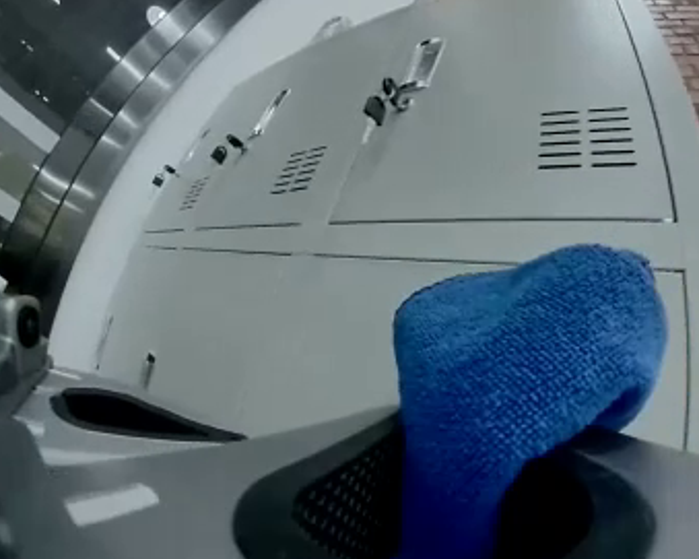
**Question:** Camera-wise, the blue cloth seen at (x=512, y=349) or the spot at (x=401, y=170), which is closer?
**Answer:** The blue cloth seen at (x=512, y=349).

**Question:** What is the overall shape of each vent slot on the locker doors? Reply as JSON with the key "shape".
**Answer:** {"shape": "thin rectangle"}

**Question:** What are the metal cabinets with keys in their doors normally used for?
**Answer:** They are normally used for storing belongings securely.

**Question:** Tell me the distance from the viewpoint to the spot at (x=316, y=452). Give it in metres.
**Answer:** 0.078 m.

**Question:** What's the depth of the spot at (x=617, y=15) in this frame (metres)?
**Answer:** 0.165 m.

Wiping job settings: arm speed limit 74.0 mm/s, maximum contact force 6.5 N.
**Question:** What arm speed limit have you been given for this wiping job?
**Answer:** The arm speed limit is 74.0 mm/s.

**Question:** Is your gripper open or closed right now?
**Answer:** Closed on the cloth

